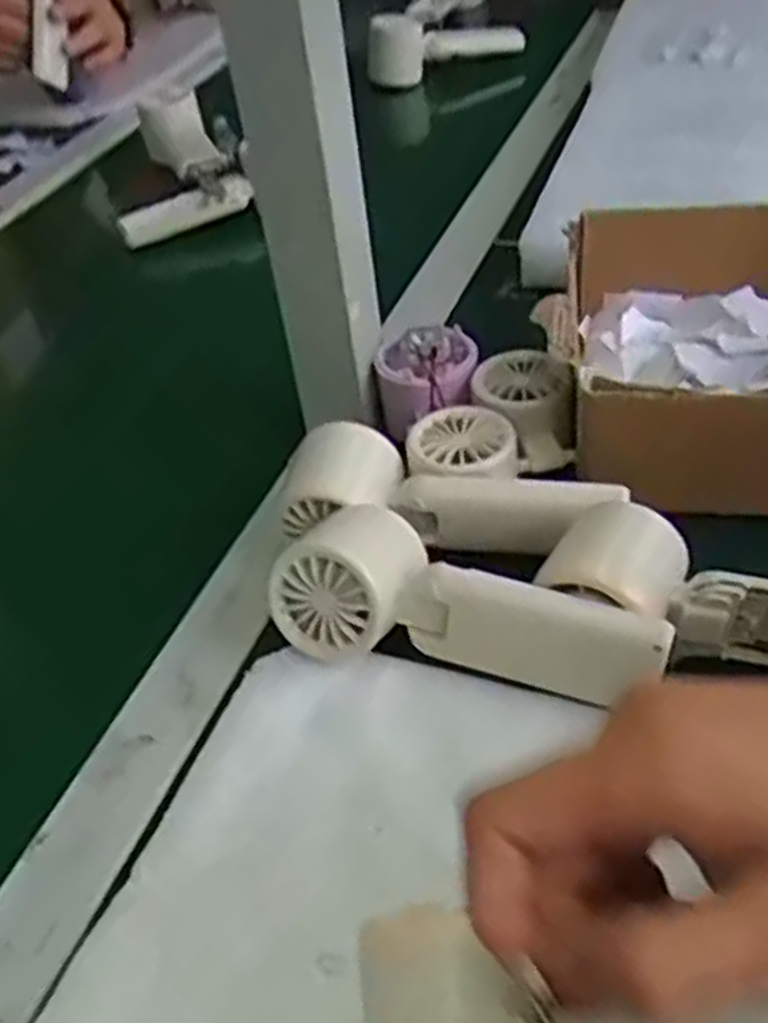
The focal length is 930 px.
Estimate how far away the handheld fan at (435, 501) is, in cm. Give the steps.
Edge pixels: (287, 470), (629, 499)
Real span ≈ 16.6 cm
Span in the image = √((629 - 287)² + (499 - 470)²) = 343 px
Depth = focal length · real span / span in the image = 930 · 16.6 / 343 = 45.0 cm
